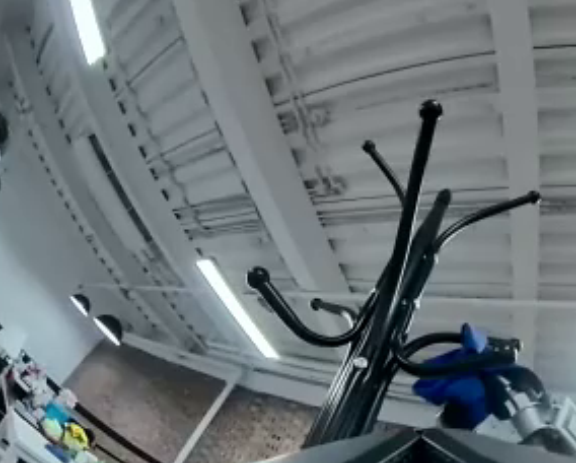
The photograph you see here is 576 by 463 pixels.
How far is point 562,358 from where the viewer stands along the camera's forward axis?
1693 mm

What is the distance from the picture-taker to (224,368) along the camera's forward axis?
4433 millimetres

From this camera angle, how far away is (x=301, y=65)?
6.349 feet

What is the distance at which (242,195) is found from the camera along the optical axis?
9.469 feet

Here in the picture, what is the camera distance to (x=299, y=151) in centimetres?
228.4

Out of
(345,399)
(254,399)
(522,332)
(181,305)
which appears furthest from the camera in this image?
(181,305)

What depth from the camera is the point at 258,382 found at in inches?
158.13

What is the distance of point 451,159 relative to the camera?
5.343ft

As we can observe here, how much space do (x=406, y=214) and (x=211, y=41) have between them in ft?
6.72

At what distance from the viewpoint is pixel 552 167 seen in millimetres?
1254

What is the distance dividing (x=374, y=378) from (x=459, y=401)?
5.28 inches

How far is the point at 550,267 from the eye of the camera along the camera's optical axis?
58.78 inches

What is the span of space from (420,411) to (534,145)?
271.1cm

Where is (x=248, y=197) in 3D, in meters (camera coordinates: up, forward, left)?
(0.292, 2.852, 0.349)

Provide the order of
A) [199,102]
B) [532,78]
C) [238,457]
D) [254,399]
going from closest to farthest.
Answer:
[532,78] < [199,102] < [238,457] < [254,399]

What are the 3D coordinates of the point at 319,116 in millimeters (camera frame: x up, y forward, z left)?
(757, 2038, -174)

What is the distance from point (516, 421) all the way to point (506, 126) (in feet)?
4.65

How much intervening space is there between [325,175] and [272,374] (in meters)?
2.97

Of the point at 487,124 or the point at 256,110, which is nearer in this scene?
the point at 487,124

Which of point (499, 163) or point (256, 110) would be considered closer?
point (499, 163)

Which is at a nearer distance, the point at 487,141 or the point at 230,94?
the point at 487,141

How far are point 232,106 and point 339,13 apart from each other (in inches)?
32.73

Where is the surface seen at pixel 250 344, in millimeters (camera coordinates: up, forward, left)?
(-1454, 4066, 551)
